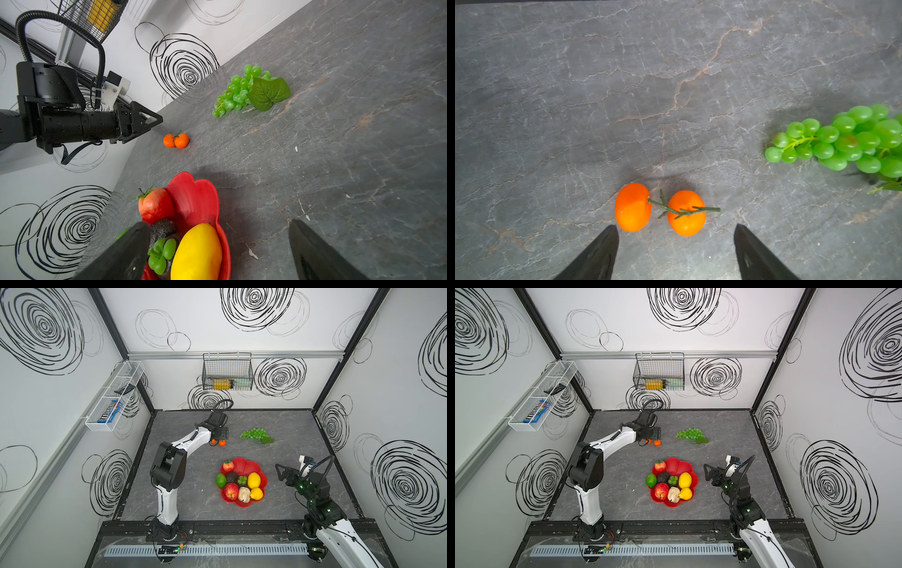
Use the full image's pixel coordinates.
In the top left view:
L/R of the red fruit bowl seen at column 193, row 196 w.r.t. gripper:
left
fingertip plane to the red fruit bowl seen at column 193, row 196:
0.16 m
